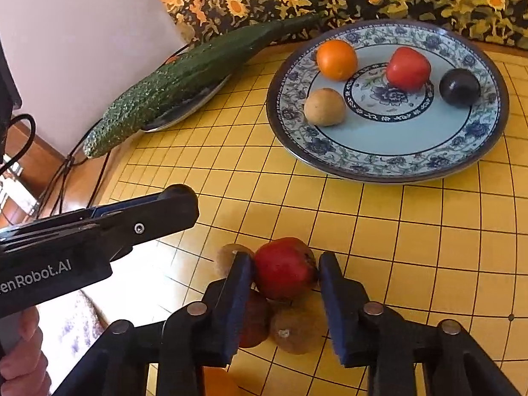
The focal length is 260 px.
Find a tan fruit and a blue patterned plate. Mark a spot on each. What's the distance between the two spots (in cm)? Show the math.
Tan fruit: pixel (324, 107), depth ≈ 15.6 cm
Blue patterned plate: pixel (372, 172), depth ≈ 13.6 cm
Offset in the image plane ≈ 4.7 cm
Depth offset = 15.6 - 13.6 = 2.0 cm
Total distance = √(offset in the image plane² + depth offset²) = √(4.7² + 2.0²) = 5.1 cm
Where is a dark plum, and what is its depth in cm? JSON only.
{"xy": [459, 86], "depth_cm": 12.6}
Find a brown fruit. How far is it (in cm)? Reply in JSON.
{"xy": [297, 332], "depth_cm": 10.2}
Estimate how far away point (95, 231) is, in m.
0.068
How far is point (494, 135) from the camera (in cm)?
11.1
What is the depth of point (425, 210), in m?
0.127
